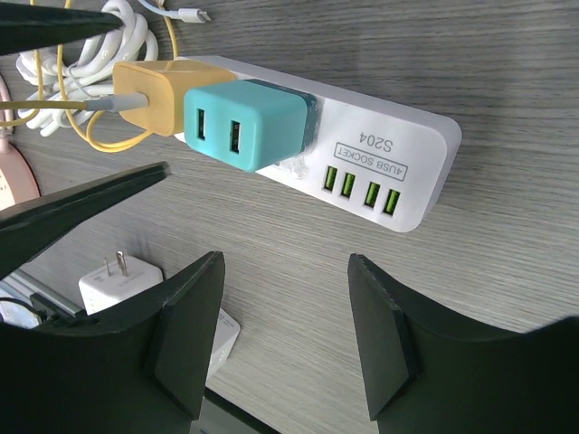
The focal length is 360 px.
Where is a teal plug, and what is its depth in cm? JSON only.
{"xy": [244, 122], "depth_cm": 12.9}
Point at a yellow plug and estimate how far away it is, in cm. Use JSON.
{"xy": [158, 86], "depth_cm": 15.1}
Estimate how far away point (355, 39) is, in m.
0.170
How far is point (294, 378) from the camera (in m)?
0.289
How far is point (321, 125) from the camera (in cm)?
16.1
